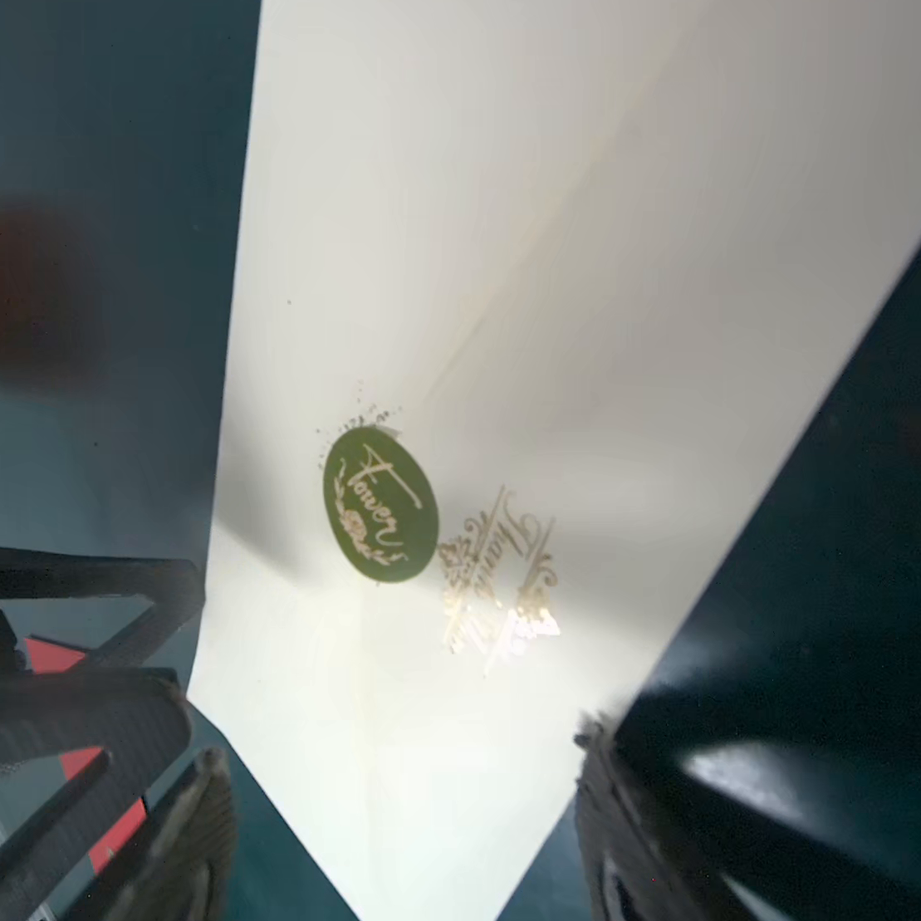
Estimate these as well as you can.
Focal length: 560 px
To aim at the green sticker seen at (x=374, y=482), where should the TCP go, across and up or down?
left: 0.4 cm, then up: 3.4 cm
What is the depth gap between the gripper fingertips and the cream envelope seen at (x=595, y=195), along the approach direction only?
around 2.1 cm
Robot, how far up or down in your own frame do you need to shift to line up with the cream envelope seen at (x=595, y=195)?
up: 8.4 cm
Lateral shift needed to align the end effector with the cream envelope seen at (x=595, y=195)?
right: 2.7 cm
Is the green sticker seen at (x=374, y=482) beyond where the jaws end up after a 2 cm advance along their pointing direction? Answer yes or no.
yes
